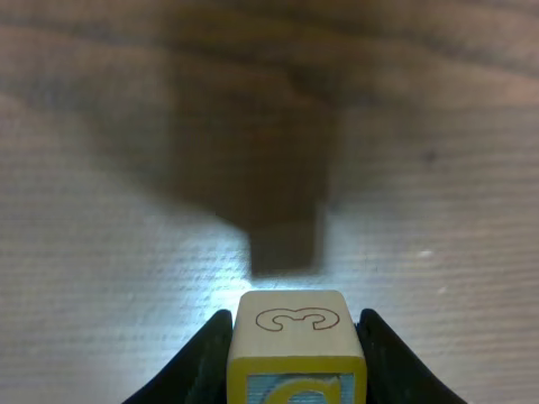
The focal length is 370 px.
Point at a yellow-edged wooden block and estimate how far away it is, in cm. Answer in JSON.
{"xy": [295, 359], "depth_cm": 7.2}
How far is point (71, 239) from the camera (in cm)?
12.0
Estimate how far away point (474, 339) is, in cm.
14.7
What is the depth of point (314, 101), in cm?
11.6
